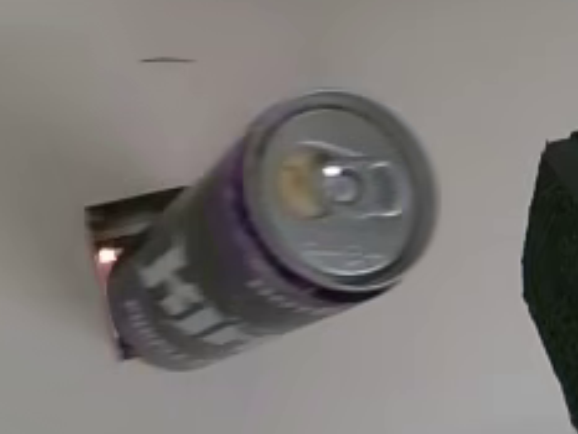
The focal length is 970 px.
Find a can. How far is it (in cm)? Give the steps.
Position in the image: (311, 214)
Opposite edges: (207, 176), (340, 309)
Span in the image = √((340 - 207)² + (309 - 176)²) = 188 px
Actual span ≈ 5.1 cm
Distance from the camera = focal length × actual span / span in the image = 970 × 5.1 / 188 = 26.3 cm
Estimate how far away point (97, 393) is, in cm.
35.4
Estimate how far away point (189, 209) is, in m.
0.284
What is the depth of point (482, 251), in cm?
43.3
